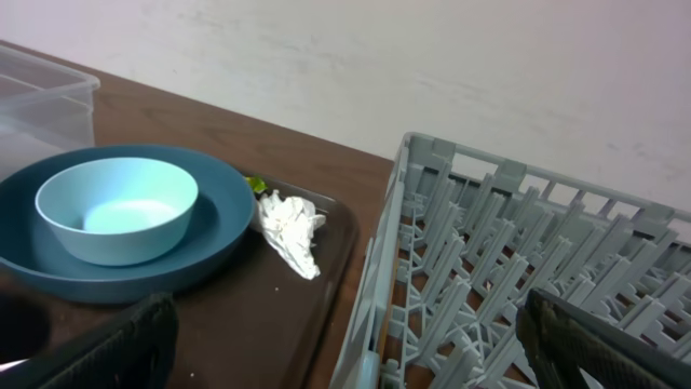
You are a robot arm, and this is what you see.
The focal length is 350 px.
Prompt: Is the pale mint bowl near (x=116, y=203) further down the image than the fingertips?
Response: No.

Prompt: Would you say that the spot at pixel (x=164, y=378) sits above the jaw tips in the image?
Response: No.

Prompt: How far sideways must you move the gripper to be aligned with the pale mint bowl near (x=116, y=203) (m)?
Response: 0.224 metres left to line up with the pale mint bowl near (x=116, y=203).

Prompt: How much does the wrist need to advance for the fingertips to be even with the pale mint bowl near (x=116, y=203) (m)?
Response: Approx. 0.234 metres.

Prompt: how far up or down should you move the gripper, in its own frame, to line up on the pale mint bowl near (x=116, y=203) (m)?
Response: In the tool frame, the vertical correction needed to align with the pale mint bowl near (x=116, y=203) is 0.081 metres down.

